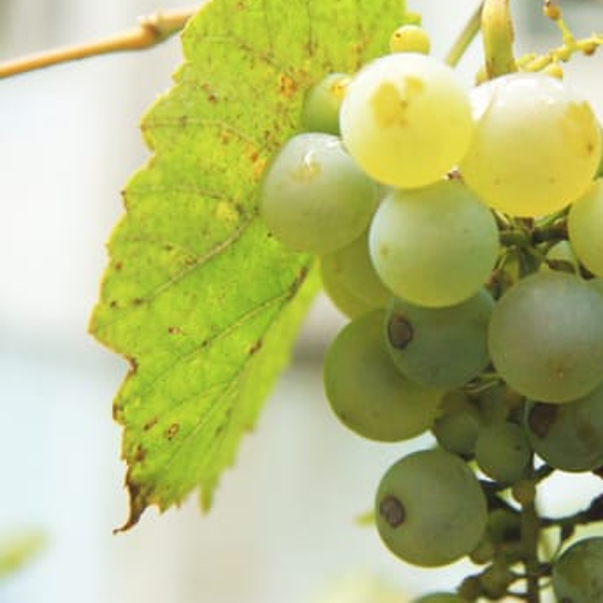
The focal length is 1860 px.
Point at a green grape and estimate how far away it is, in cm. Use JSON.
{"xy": [531, 145], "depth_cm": 21.3}
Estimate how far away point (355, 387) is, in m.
0.233
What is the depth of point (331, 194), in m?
0.222
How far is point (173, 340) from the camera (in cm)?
24.0
